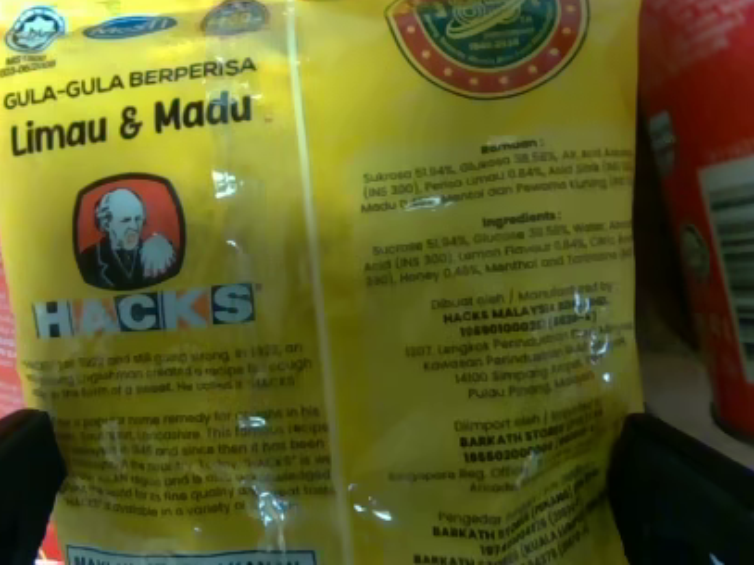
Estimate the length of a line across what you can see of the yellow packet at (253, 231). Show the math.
True size ~ 9.2 cm
Edges: (0, 231), (630, 231)
Size in the image = 630 - 0 = 630 px
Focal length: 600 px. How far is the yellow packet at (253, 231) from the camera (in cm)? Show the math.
Depth = focal length * true size / size in the image = 600 * 9.2 / 630 = 8.8 cm
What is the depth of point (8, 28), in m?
0.093
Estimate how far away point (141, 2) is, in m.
0.092
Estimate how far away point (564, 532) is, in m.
0.084
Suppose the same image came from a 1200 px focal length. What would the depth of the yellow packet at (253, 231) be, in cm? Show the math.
Depth = focal length * true size / size in the image = 1200 * 9.2 / 630 = 17.5 cm
